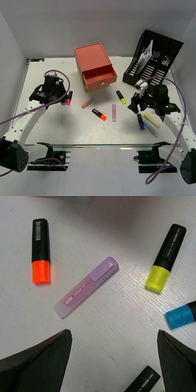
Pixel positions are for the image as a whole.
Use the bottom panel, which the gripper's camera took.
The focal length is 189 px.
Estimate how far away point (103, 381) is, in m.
0.275
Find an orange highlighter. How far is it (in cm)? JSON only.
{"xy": [40, 244], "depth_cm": 29.0}
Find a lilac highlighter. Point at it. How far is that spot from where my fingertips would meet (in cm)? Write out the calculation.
Where the fingertips would meet: pixel (113, 334), depth ≈ 14.9 cm
Lilac highlighter: pixel (86, 287), depth ≈ 27.8 cm
Forward = object depth − fingertip depth = 27.8 − 14.9 = 12.9 cm
Right of the fingertips ≈ -4.7 cm
Down from the fingertips ≈ -5.6 cm
Total distance = √(forward² + right² + down²) = √(12.9² + (-4.7)² + (-5.6)²) = 14.8 cm
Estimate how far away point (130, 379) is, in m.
0.272
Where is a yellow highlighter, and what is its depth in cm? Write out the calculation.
Position in the image: (166, 258)
Edge pixels: (152, 291), (179, 225)
Size in the image = √((179 − 152)² + (291 − 225)²) = 71 px
Physical size ≈ 10.7 cm
Depth = focal length × physical size ÷ size in the image = 189 × 10.7 ÷ 71 = 28.5 cm
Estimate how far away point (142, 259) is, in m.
0.288
